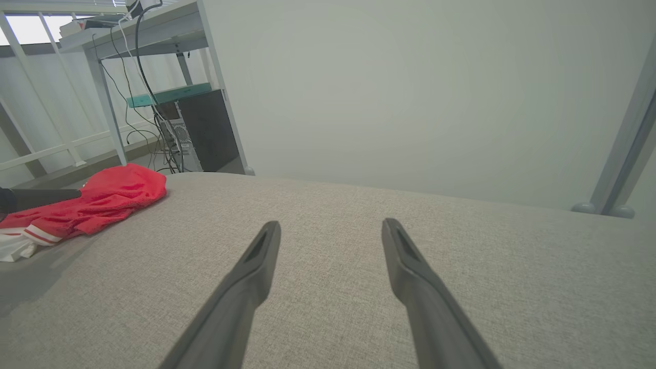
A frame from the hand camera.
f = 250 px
* **estimated depth of the spot at (342, 47):** 23.0 inches
* **the spot at (168, 21) range from camera:** 32.8 inches
* **more remote of the spot at (215, 152) and the spot at (292, 110):** the spot at (215, 152)
* **estimated 3D distance, the spot at (374, 124) to the spot at (292, 110):** 9.8 inches
* **the spot at (434, 332) range from camera:** 2.4 inches
* **Euclidean the spot at (168, 21)–the spot at (329, 235):** 40.1 inches
